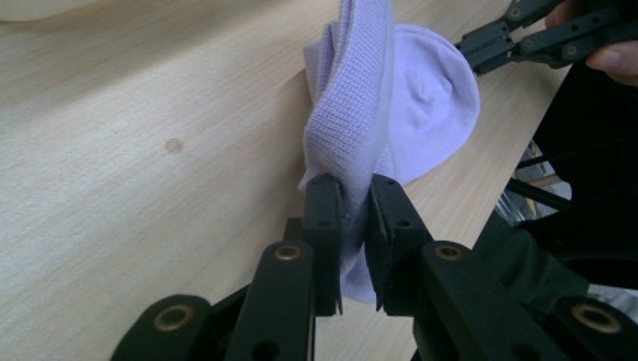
depth to the spot at pixel (24,23)	11.2cm.
sensor-to-spot at pixel (444,235) distance	19.8cm.
the spot at pixel (202,235) range from camera	12.9cm.
the spot at pixel (172,21) z distance from camera	13.7cm.
greater camera distance (the spot at pixel (167,78), the spot at pixel (66,334))	The spot at pixel (167,78).
range the spot at pixel (24,23) to the spot at pixel (202,235)	9.6cm.
the spot at pixel (399,94) z-depth	18.0cm.
dist the spot at pixel (66,334) to the spot at pixel (167,78)	9.8cm.
